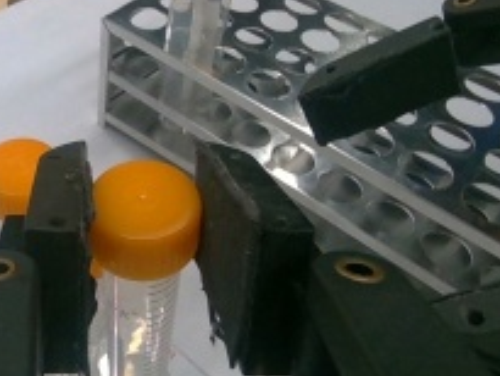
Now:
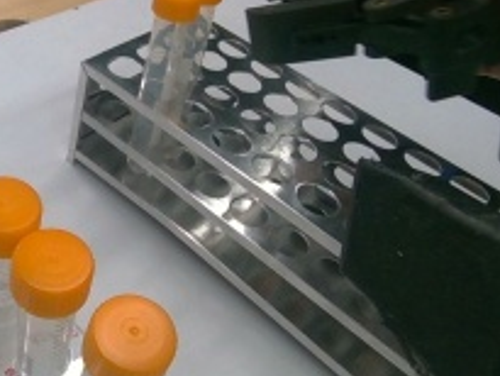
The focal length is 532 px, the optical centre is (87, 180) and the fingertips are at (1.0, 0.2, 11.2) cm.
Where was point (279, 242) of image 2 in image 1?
[329, 189]
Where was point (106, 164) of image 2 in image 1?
[138, 125]
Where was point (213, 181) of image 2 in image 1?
[253, 131]
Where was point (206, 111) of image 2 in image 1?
[239, 57]
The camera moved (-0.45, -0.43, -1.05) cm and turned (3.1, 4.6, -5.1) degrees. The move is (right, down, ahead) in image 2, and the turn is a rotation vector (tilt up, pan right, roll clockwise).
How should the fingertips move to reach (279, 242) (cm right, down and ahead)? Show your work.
In image 1: (329, 189)
Lens distortion: small
Without the rotation = (329, 189) rotated by (-3.1, -4.6, 5.1) degrees = (277, 236)
Parallax in y = 236 - 242 = -6 px, too small to triangulate
Depth by eye ≈ 24.6 cm
Right of the camera = (x - centre x) * depth / focal length = (279 - 87) * 24.6 / 532 = 8.9 cm
Down from the camera = (y - centre y) * depth / focal length = (242 - 180) * 24.6 / 532 = 2.9 cm
Offset = (right, down, depth) - fingertips = (8.9, 2.9, 24.6) - (1.0, 0.2, 11.2) = (7.9, 2.7, 13.4) cm
Between the fingers? no
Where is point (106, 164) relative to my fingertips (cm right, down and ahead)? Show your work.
In image 1: (138, 125)
Lens distortion: small
Without the rotation = (138, 125) rotated by (-3.1, -4.6, 5.1) degrees = (98, 157)
Parallax in x = 98 - 106 = -8 px, too small to triangulate
Depth by eye ≈ 31.0 cm
Right of the camera = (x - centre x) * depth / focal length = (106 - 87) * 31.0 / 532 = 1.1 cm
Down from the camera = (y - centre y) * depth / focal length = (164 - 180) * 31.0 / 532 = -0.9 cm
Offset = (right, down, depth) - fingertips = (1.1, -0.9, 31.0) - (1.0, 0.2, 11.2) = (0.1, -1.1, 19.8) cm
Between the fingers? no
